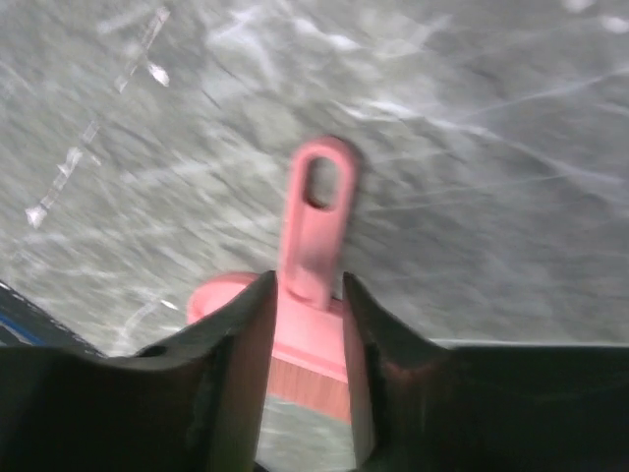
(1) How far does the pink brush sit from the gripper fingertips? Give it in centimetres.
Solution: That's about 9.4cm.
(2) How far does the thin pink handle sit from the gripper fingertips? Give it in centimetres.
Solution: That's about 1.8cm.
